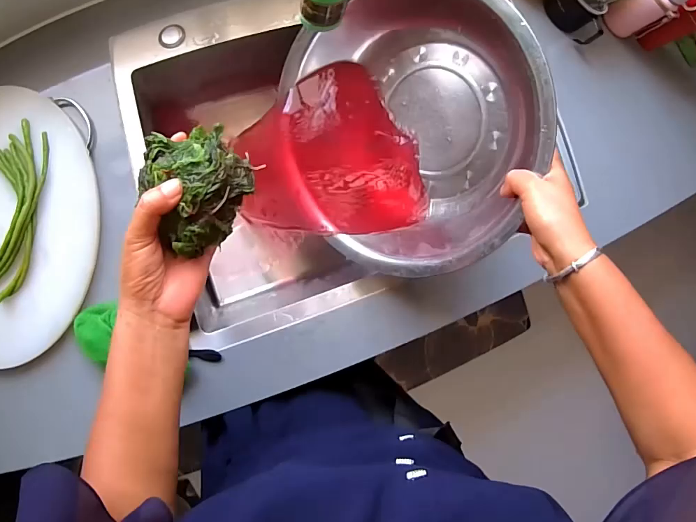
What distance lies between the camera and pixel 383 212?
0.541 meters

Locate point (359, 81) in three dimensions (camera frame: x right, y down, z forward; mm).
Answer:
(15, -240, 543)

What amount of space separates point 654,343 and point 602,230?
45.5cm

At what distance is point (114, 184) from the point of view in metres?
0.474

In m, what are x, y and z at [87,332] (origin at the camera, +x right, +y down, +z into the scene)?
(-0.316, 0.090, 0.450)

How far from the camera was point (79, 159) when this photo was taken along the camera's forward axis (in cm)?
45.1

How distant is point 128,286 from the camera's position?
0.306 metres

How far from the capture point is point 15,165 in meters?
0.416

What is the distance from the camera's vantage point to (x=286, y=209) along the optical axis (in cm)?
56.6

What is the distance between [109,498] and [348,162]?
18.12 inches

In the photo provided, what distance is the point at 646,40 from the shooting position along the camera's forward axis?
68.0 centimetres

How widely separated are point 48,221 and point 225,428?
33.5 centimetres

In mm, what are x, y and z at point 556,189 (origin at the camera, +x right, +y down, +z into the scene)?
(182, -61, 343)

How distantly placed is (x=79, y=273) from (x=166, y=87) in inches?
11.93

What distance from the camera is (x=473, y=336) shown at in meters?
1.482

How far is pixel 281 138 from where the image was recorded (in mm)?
546

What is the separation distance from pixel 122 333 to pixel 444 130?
0.420 meters
